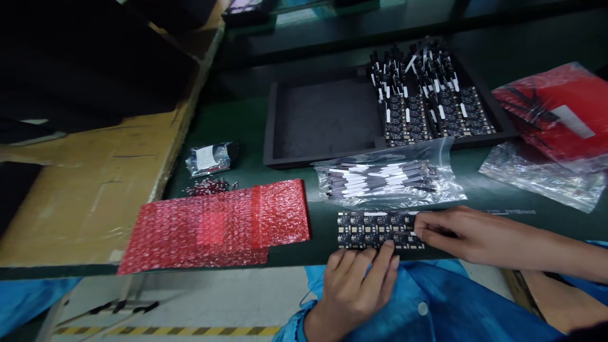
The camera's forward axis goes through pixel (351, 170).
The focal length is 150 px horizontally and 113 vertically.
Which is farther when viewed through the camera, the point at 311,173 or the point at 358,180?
the point at 311,173

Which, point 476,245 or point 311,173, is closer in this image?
point 476,245

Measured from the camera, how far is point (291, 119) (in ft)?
1.093

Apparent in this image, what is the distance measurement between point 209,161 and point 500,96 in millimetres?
590

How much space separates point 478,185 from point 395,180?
0.455ft

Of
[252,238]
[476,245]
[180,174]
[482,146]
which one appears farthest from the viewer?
[180,174]

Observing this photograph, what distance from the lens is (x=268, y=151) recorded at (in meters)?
0.278

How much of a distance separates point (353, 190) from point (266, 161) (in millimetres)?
171

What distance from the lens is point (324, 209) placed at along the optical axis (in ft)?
0.873

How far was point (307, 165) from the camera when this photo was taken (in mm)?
274

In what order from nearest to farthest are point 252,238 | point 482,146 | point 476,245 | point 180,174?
1. point 476,245
2. point 252,238
3. point 482,146
4. point 180,174

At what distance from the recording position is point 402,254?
0.759 feet

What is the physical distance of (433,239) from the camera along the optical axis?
18.4 cm

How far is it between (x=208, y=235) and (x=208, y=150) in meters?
0.222

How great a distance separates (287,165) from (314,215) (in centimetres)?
13.1

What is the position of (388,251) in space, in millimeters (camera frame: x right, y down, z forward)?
(52, 150, 207)

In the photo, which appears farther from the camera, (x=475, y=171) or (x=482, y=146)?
(x=482, y=146)

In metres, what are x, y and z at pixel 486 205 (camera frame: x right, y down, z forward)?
(0.216, 0.075, 0.236)

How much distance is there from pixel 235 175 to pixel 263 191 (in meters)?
0.099

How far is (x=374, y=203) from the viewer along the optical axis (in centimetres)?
25.7

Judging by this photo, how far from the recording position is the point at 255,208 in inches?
10.68

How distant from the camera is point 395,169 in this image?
0.890 feet

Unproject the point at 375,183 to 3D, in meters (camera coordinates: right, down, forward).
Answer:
(0.045, 0.032, 0.268)
